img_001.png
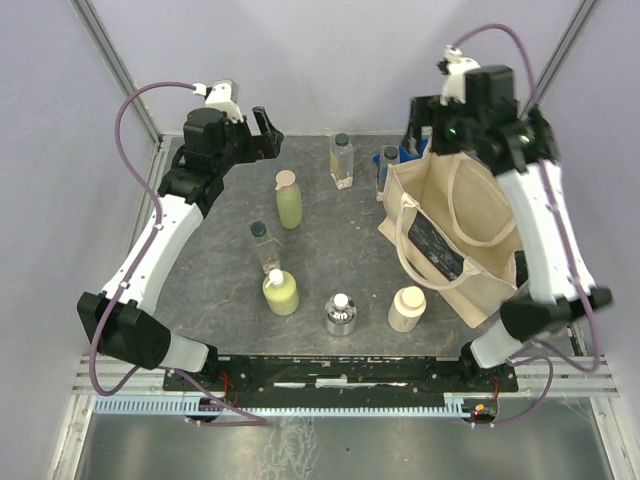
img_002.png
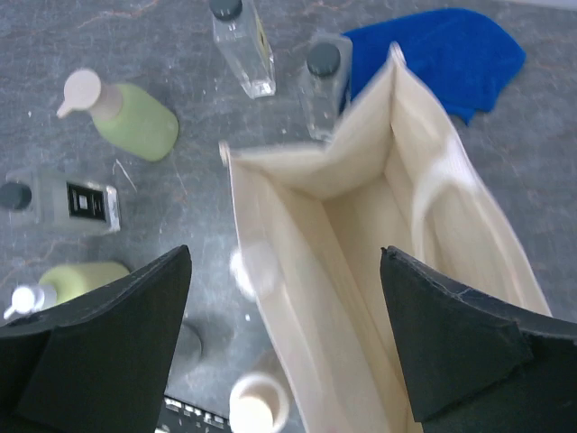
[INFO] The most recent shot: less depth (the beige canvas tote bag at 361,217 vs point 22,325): point 22,325
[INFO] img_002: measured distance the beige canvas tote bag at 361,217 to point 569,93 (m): 0.334
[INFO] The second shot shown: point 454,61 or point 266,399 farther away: point 454,61
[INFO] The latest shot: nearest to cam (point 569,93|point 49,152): point 569,93
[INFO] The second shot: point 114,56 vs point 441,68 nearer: point 441,68
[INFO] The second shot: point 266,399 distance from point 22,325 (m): 0.343
